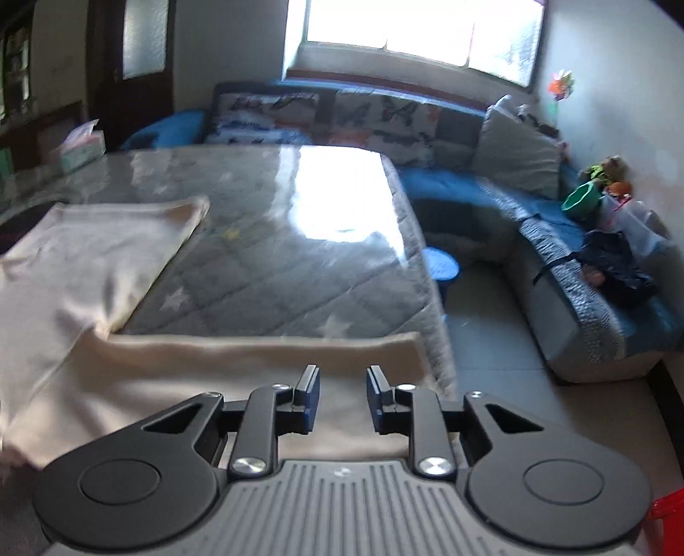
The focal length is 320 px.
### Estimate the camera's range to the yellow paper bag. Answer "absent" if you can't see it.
absent

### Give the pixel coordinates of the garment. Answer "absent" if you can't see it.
(256, 364)

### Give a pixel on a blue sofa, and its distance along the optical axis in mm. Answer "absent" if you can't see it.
(556, 239), 1141 millimetres

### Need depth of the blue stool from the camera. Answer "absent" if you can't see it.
Roughly 1152 millimetres.

